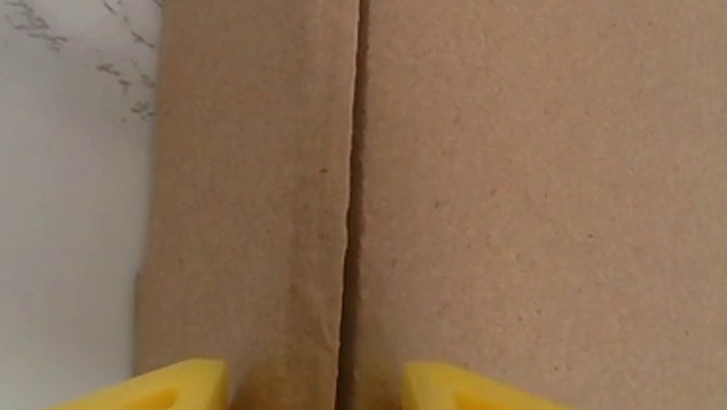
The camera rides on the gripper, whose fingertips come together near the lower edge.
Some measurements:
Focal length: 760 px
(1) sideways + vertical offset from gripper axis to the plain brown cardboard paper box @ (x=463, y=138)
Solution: right 1.9 centimeters, up 2.6 centimeters
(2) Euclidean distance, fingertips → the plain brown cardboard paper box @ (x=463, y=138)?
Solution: 3.9 centimeters
